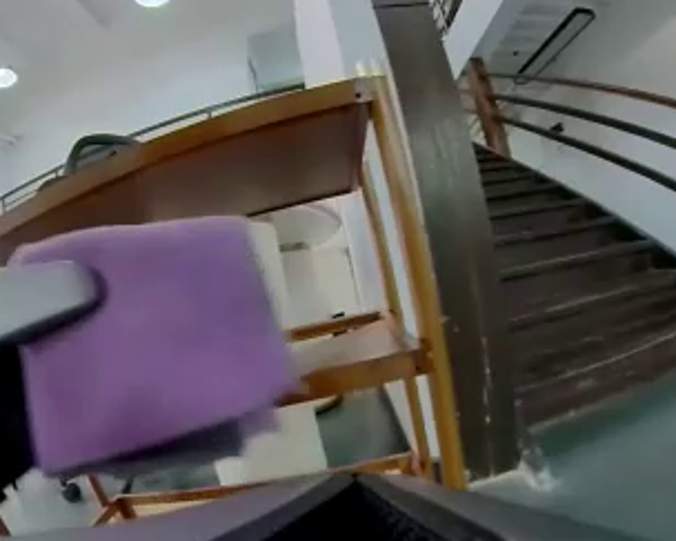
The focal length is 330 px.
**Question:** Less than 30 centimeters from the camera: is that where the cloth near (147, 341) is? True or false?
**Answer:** true

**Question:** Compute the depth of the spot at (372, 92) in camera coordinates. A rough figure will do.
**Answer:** Close to 24 centimeters.

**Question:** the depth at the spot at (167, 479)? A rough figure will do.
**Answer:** About 95 centimeters.

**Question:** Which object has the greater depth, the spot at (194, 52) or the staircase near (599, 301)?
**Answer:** The spot at (194, 52), by depth.

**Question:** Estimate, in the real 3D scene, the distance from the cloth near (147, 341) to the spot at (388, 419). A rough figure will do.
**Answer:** 113 centimeters or so.

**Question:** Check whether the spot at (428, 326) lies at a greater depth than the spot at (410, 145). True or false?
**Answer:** false

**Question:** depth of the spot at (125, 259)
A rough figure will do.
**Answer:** Maybe 17 centimeters.

